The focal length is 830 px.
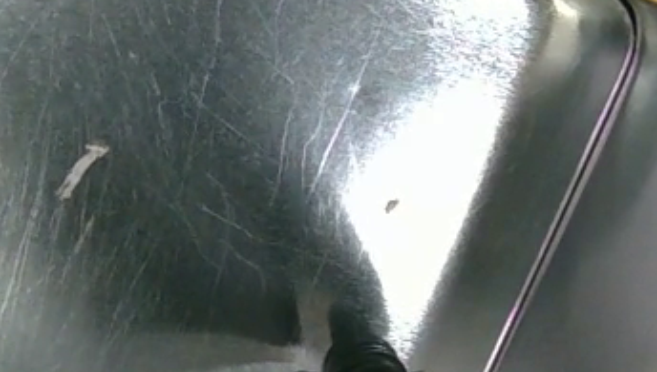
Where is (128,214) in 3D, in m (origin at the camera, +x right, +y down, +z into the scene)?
(-0.033, 0.005, 0.142)

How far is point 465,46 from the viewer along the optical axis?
0.470ft

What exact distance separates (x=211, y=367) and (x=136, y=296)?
20 millimetres

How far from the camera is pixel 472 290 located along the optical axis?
16.1cm

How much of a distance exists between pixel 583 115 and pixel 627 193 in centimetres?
1.8

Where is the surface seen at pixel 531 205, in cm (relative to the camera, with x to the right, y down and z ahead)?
(3.9, 0.4, 15.6)

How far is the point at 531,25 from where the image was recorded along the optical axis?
144 millimetres

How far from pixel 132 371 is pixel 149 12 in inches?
2.53

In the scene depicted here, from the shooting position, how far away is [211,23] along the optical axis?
0.441 ft

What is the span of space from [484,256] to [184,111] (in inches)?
2.45

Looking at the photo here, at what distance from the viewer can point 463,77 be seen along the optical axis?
0.14m

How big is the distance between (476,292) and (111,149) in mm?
73

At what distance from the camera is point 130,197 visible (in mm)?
141

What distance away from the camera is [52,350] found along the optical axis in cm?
14.8

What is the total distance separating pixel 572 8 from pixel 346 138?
0.147 ft

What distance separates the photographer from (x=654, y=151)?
0.14m

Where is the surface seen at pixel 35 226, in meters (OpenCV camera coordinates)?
(-0.047, 0.007, 0.140)

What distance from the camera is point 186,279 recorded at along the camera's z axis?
5.85 inches
